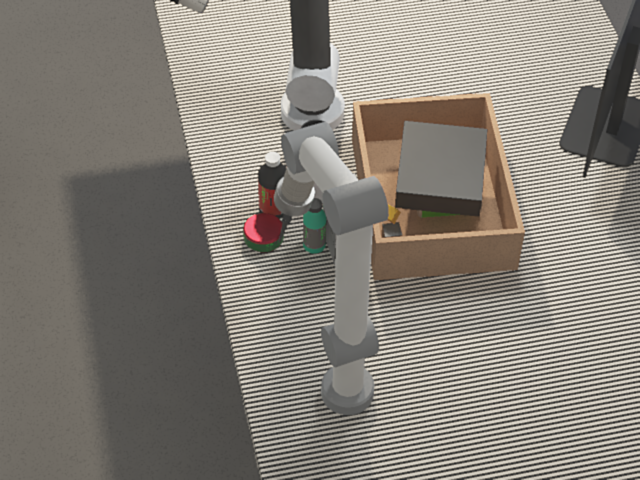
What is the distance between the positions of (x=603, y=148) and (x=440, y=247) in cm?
53.1

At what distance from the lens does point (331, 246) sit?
289.3cm

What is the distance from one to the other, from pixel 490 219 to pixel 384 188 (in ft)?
0.784

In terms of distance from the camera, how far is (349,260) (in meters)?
2.343

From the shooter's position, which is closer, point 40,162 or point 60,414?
point 60,414

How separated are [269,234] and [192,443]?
0.794 meters

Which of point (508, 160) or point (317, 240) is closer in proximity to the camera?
point (317, 240)

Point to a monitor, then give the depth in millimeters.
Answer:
(614, 94), 3063 millimeters

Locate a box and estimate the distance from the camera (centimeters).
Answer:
(441, 168), 289.7 centimeters

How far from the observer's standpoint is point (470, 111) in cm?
308.4

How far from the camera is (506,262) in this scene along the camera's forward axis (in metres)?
2.877

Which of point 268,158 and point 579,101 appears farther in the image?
point 579,101

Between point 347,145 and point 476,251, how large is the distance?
0.447 m

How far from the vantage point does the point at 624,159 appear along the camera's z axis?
3090mm

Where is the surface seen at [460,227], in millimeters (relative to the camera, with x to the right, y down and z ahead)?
(297, -26, 2968)

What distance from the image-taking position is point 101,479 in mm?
3408

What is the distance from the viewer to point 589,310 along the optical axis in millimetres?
2834

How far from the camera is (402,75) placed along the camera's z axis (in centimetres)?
326.8

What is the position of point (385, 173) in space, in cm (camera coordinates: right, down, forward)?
(14.3, -14.5, 306.5)
